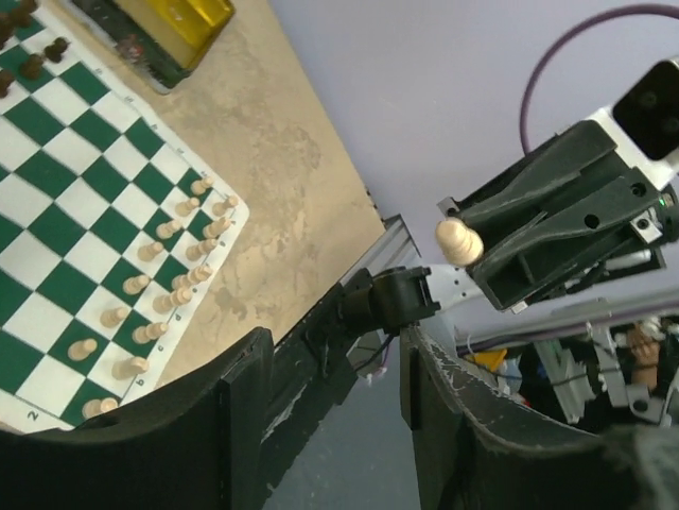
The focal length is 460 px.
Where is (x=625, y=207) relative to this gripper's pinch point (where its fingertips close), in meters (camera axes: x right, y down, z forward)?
(0.141, -0.050, 0.069)

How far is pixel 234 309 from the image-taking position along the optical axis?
54.1cm

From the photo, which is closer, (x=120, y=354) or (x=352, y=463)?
(x=120, y=354)

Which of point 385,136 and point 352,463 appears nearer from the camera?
point 352,463

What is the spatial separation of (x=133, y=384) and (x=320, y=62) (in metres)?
0.644

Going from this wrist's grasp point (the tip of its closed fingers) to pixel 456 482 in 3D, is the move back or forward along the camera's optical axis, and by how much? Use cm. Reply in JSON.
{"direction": "back", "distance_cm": 7.7}

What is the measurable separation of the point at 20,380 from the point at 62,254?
109 mm

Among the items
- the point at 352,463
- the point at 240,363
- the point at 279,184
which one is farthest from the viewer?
the point at 279,184

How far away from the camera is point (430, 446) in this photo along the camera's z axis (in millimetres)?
99

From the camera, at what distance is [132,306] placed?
445 mm

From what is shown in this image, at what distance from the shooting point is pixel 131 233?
467 mm

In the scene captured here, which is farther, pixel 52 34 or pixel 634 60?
pixel 634 60

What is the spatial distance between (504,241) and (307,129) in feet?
2.024

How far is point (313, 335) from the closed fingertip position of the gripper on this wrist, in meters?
0.476

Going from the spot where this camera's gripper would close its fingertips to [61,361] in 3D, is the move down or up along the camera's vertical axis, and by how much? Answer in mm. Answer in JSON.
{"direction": "down", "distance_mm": 62}

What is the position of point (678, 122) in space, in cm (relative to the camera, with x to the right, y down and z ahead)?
(17.7, -6.9, 22.7)

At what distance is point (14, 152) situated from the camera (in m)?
0.407

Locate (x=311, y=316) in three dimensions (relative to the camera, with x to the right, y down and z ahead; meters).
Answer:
(-0.038, 0.083, 0.628)

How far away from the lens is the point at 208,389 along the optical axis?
9.1cm

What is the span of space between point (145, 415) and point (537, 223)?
0.181 m

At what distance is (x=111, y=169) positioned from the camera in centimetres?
47.1

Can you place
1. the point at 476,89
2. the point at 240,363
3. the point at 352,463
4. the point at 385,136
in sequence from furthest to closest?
1. the point at 385,136
2. the point at 476,89
3. the point at 352,463
4. the point at 240,363

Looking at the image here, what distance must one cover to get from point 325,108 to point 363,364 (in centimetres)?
48.9

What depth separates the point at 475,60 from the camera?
72.2 cm

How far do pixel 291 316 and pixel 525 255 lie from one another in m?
0.417

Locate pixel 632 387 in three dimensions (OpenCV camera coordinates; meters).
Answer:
(0.535, 0.241, 0.792)

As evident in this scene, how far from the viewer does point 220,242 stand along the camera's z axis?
550 mm
